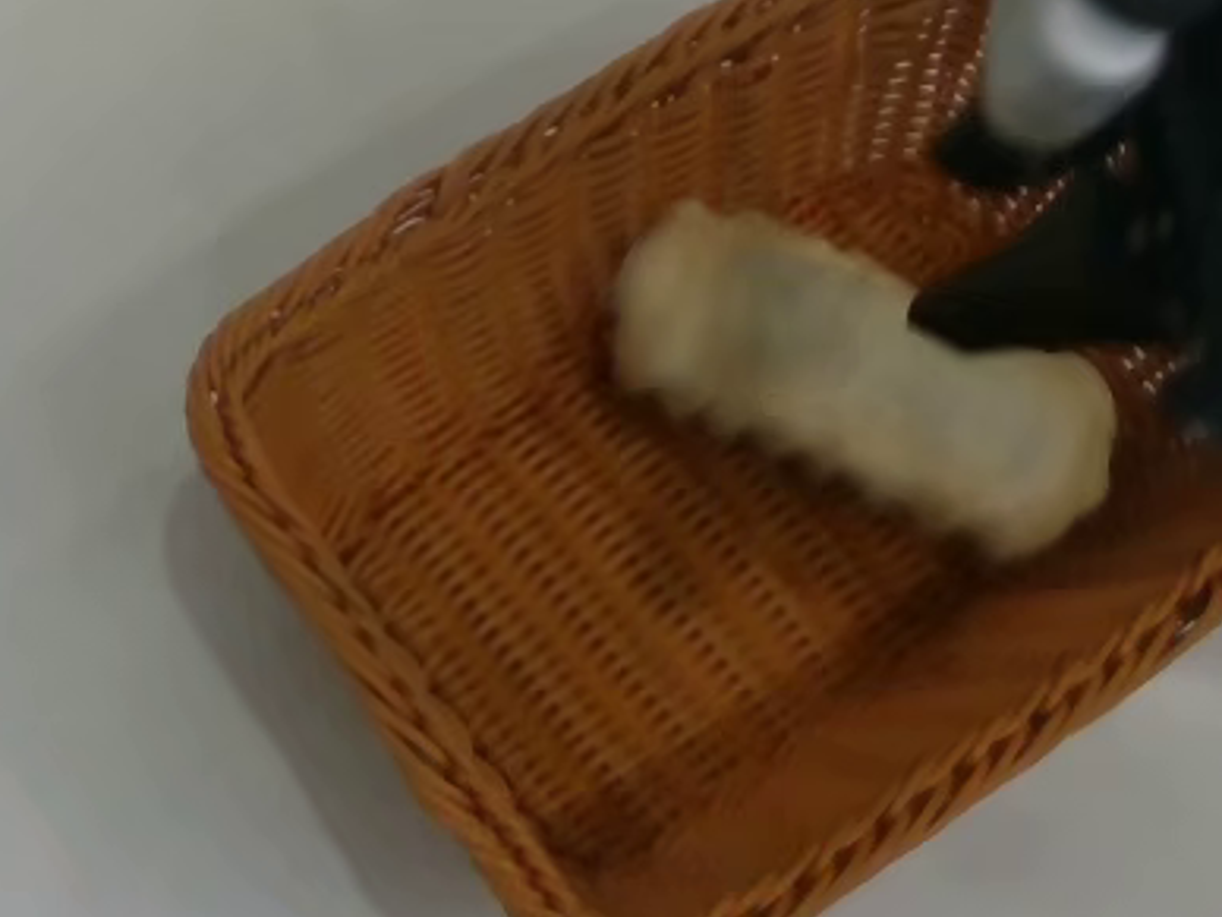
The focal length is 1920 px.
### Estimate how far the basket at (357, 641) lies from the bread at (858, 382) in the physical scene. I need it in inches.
6.6 in

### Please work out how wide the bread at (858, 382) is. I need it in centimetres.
5.5 cm

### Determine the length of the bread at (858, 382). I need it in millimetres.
143 mm

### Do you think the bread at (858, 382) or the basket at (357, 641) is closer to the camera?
The basket

